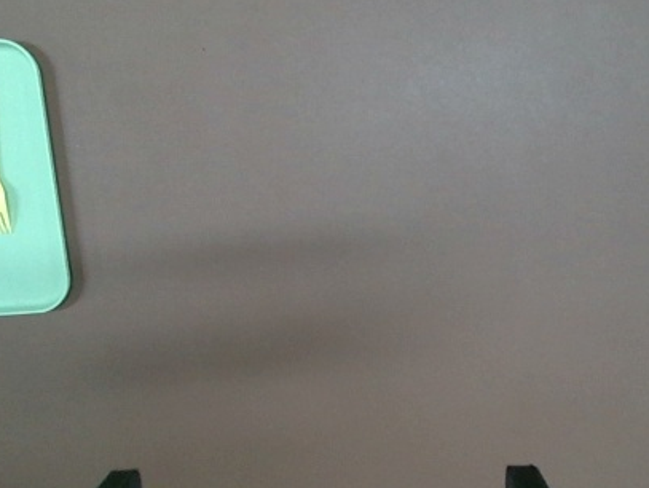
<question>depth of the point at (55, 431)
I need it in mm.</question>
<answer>Maybe 670 mm.</answer>
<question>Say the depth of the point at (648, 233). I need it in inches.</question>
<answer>Around 23.0 in.</answer>
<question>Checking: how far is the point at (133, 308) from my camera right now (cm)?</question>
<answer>Its depth is about 64.1 cm.</answer>
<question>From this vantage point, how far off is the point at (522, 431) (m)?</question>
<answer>Roughly 0.627 m from the viewpoint.</answer>
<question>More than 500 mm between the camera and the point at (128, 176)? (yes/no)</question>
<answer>yes</answer>
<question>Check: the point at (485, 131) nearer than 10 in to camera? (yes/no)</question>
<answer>no</answer>
